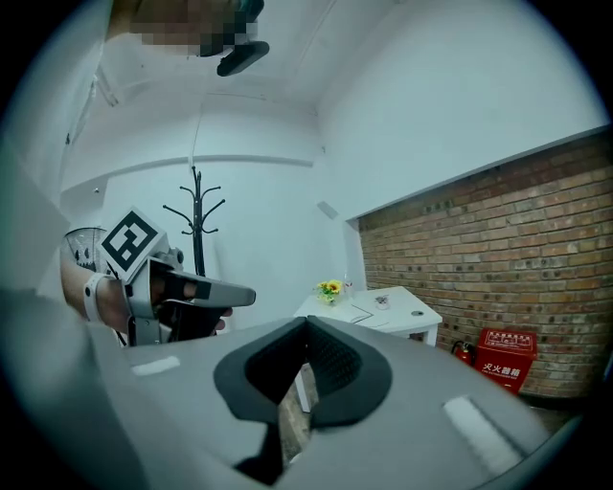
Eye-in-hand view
What is the range offset of pixel [385, 276] behind pixel [390, 132] in mm?
Answer: 390 mm.
Depth of pixel [362, 166] from the viewer in mm?
Answer: It's about 1134 mm away.
Depth check: is pixel [176, 274] in front of pixel [257, 316] from the camera's point of view? True or false?
Answer: true
Let me know the depth of pixel [348, 198]. Answer in mm.
Answer: That's 1366 mm.
